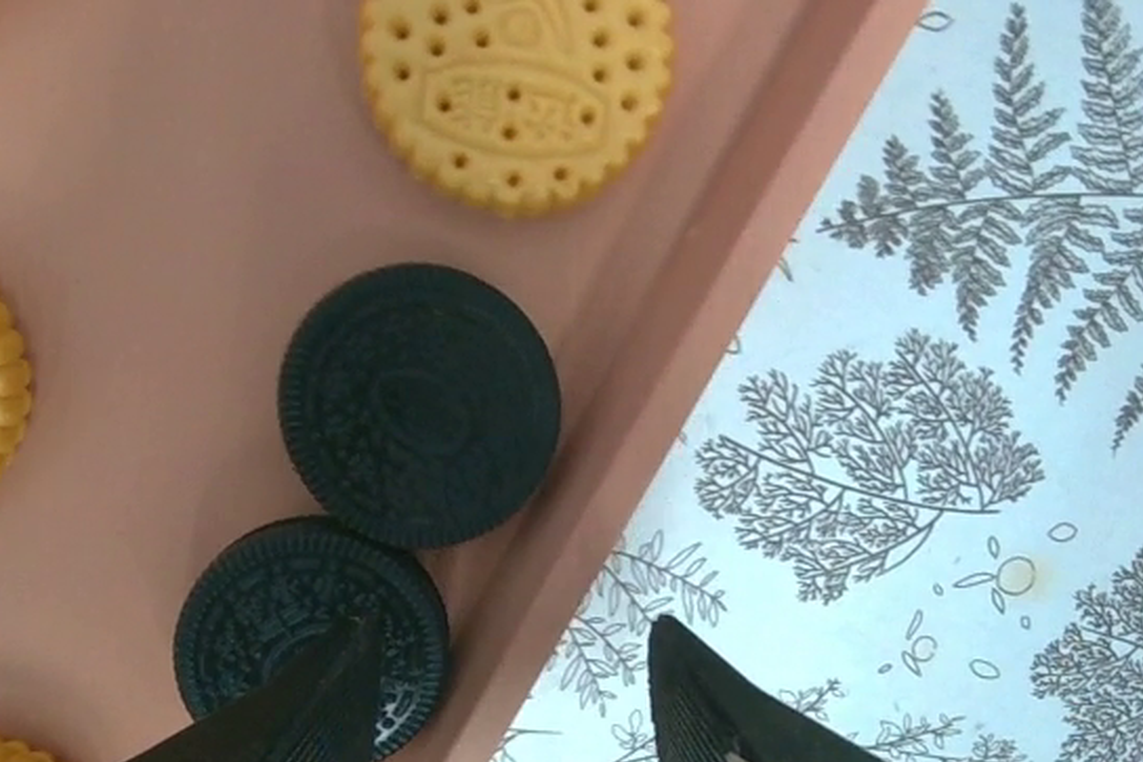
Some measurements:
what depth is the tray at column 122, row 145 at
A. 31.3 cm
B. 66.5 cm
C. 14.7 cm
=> C
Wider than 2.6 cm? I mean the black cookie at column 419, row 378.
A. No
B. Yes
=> B
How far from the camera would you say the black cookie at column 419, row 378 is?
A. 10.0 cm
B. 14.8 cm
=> B
